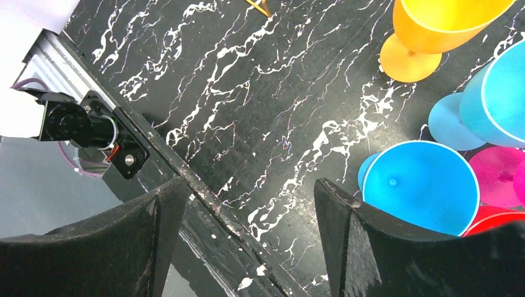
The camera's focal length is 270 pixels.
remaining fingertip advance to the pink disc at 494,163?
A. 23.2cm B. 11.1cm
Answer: B
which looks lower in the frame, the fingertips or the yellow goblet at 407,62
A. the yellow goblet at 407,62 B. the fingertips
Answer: B
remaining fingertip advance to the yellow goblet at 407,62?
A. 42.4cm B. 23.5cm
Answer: B
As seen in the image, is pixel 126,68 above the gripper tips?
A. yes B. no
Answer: A
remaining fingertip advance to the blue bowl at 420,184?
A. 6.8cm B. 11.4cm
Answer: A
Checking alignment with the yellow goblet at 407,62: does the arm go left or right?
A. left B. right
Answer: B
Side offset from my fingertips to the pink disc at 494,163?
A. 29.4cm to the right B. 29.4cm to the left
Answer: A
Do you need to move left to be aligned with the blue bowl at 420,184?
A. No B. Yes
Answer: A
